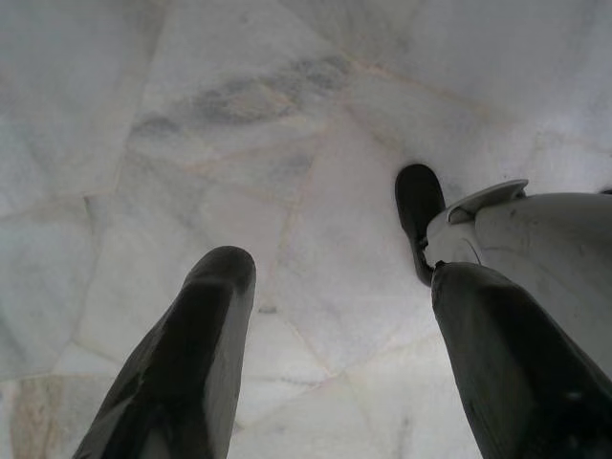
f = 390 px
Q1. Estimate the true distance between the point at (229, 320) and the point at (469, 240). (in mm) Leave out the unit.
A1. 270

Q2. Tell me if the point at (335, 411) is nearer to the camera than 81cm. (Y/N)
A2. Y

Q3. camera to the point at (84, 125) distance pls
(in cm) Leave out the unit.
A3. 61.8

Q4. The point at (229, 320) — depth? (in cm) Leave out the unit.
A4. 7.0

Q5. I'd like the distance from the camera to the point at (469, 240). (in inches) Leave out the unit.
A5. 11.9

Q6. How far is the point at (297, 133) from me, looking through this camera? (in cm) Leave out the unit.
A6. 59.3

